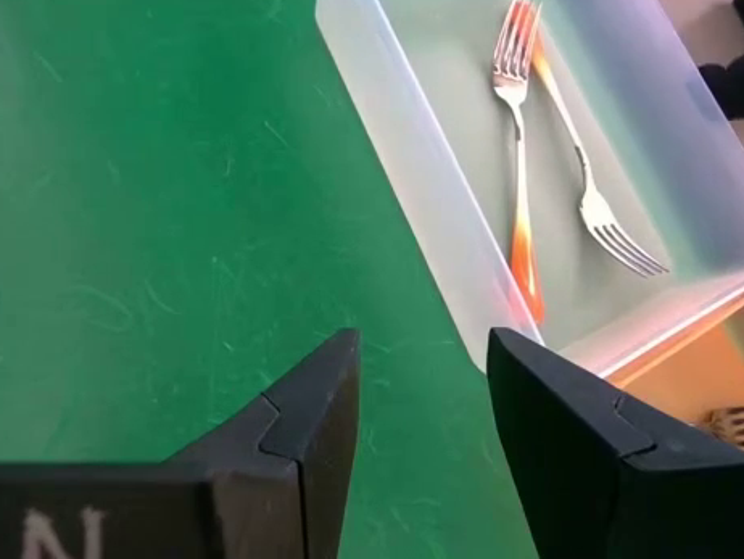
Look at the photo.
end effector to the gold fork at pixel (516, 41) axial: 28 cm
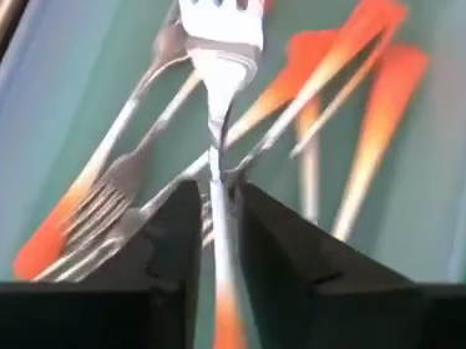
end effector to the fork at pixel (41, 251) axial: 8 cm
